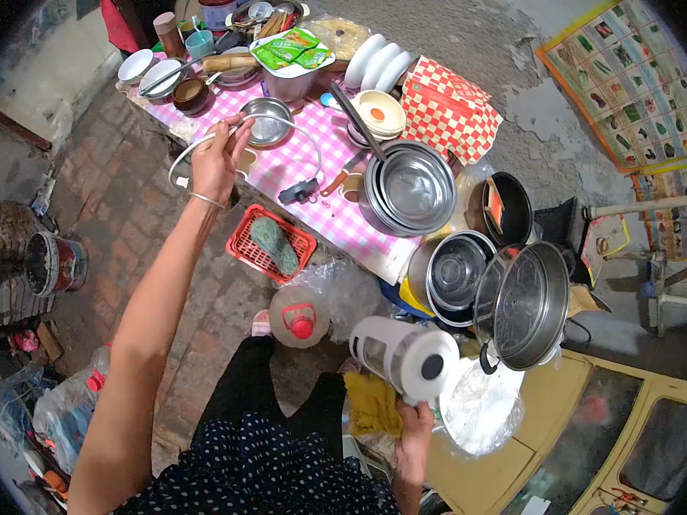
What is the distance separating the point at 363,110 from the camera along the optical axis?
59.6cm

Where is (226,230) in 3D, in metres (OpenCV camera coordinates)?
(-0.548, -0.129, 1.150)

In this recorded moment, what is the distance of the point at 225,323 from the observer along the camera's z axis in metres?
1.14

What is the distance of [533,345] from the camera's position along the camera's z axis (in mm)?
634

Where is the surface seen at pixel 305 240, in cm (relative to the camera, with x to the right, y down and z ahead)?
(-16.3, -7.1, 112.0)

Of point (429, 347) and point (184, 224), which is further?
point (429, 347)

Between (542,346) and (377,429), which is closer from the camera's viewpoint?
(377,429)

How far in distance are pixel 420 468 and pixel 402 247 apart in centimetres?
55.6

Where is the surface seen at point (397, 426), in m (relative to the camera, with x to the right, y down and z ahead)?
(0.080, 0.251, 0.328)

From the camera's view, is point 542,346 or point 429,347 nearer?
point 429,347

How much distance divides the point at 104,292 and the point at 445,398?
1.58 metres

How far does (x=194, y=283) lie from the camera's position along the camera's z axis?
1126 mm

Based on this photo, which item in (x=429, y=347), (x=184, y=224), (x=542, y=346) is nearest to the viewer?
(x=184, y=224)

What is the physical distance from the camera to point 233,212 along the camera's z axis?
3.746 feet

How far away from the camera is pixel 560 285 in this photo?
0.60 m

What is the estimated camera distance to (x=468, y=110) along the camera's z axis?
529 mm

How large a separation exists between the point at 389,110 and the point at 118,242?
52.95 inches

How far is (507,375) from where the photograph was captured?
0.73 m

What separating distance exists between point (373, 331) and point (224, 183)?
321mm

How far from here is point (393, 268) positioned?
2.335 feet

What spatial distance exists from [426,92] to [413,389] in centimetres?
63.5

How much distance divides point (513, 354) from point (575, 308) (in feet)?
1.14

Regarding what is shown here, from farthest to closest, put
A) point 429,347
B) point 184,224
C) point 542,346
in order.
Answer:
1. point 542,346
2. point 429,347
3. point 184,224
